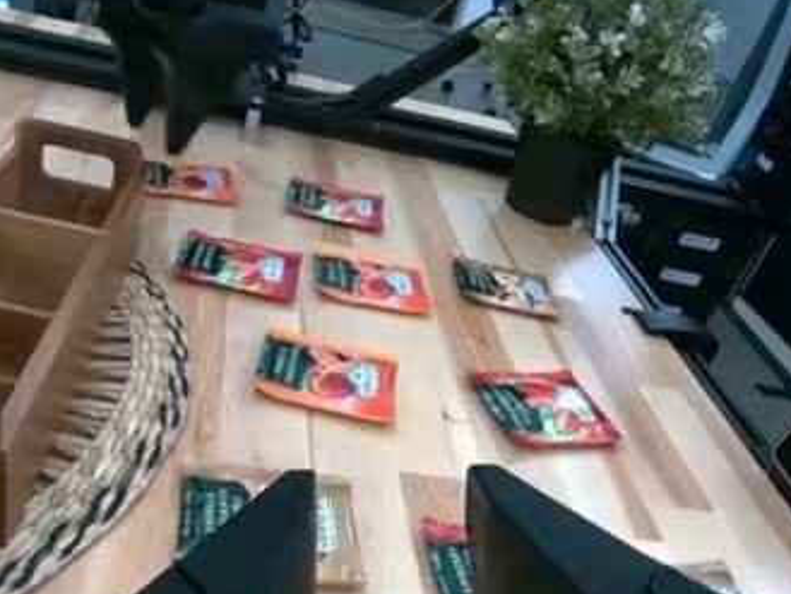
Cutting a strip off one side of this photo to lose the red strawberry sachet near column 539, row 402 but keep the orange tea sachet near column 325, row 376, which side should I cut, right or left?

right

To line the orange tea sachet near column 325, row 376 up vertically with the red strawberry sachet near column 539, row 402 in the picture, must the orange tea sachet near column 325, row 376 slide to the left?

no

